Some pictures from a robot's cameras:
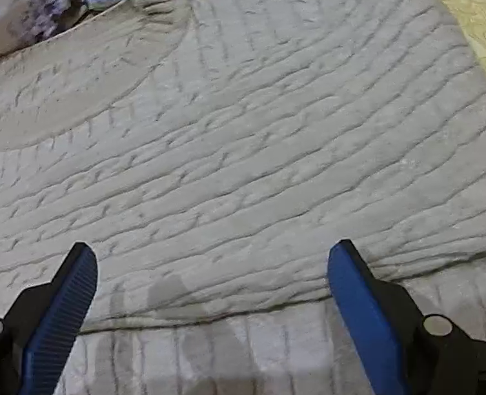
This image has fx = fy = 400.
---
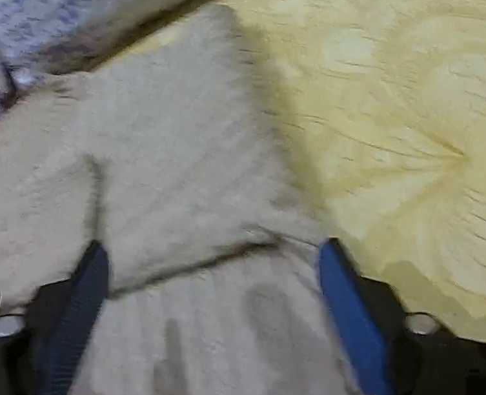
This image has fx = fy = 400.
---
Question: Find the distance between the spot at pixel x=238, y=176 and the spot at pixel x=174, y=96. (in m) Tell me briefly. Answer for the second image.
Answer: approx 0.083 m

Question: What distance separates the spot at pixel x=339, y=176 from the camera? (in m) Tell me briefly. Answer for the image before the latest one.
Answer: Roughly 0.153 m from the viewpoint.

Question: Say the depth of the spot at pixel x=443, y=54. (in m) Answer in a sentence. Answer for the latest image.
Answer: Its depth is about 0.186 m.

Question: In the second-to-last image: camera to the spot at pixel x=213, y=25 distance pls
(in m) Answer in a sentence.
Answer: I'd say 0.216 m.

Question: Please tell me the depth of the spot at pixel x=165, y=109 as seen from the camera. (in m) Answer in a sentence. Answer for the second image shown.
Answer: The camera is 0.235 m from the spot at pixel x=165, y=109.

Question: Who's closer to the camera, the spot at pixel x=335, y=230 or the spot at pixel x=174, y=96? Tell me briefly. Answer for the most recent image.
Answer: Should be the spot at pixel x=335, y=230.

